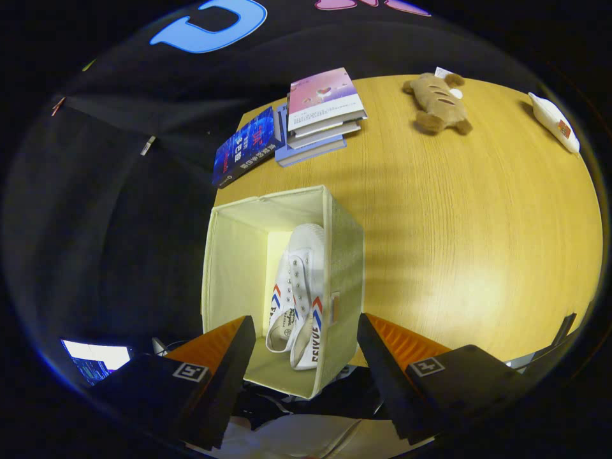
Of the two, the dark blue book at (247, 150) and the spot at (227, 89), the one nearest the camera is the dark blue book at (247, 150).
Measured in 3D, the distance from the spot at (227, 89) to the dark blue book at (247, 150) is 46.1 cm.
Measured in 3D, the distance from the spot at (217, 301) to the spot at (323, 115) is 43.0 cm.
Measured from the camera, the spot at (331, 204) is 22.0 cm away.
